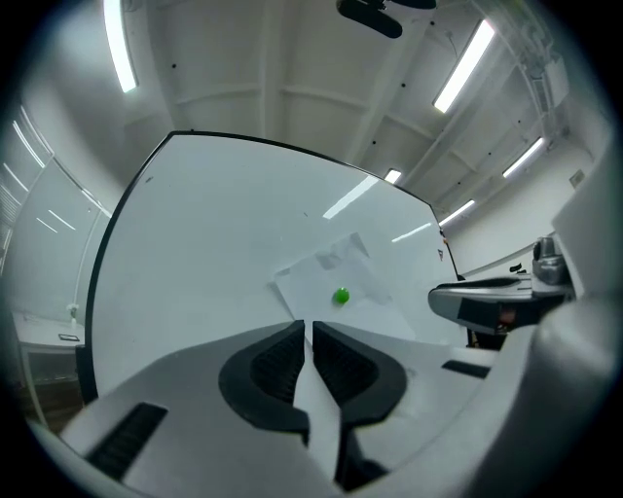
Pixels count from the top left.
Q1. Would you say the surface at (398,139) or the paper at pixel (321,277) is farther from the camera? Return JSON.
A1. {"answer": "surface at (398,139)"}

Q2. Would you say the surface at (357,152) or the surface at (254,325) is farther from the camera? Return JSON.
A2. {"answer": "surface at (357,152)"}

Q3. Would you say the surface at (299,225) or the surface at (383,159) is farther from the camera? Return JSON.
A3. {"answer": "surface at (383,159)"}

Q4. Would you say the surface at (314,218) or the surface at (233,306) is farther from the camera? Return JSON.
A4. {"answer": "surface at (314,218)"}

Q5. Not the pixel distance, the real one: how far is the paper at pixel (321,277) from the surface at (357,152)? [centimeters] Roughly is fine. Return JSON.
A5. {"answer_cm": 301}

